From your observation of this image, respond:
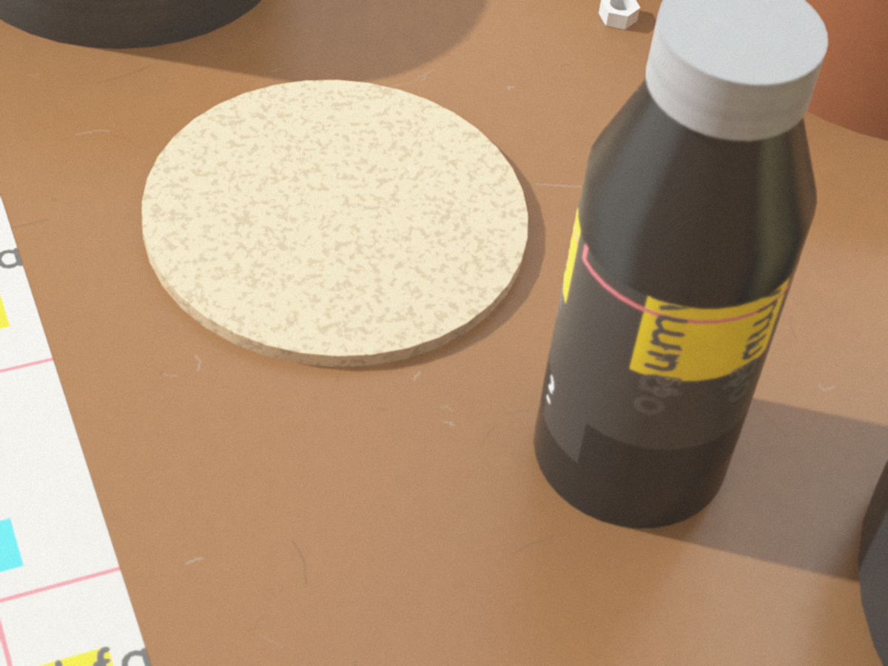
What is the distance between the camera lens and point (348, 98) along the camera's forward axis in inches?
18.38

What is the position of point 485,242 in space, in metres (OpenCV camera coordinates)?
(0.010, -0.022, 0.437)

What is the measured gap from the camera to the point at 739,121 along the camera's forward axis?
0.308 metres

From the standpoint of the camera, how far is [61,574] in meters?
0.369

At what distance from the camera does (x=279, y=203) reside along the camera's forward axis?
43.9 centimetres

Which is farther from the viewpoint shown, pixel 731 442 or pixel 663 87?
pixel 731 442

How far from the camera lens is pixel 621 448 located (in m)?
0.369

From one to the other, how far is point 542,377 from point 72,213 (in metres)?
0.123

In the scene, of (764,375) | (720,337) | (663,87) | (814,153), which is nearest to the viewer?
(663,87)

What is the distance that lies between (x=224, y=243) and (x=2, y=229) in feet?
0.178

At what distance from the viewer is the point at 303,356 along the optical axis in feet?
1.344

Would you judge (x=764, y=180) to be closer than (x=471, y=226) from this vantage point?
Yes

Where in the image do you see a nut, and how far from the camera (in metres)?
[619, 12], 0.498 metres

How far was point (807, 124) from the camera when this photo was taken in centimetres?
48.1

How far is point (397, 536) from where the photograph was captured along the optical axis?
1.255 ft

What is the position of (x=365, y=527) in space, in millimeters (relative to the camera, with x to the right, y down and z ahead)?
(-17, 42, 383)

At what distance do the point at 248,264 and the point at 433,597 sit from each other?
0.326 ft

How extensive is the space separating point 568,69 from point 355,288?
10.6cm
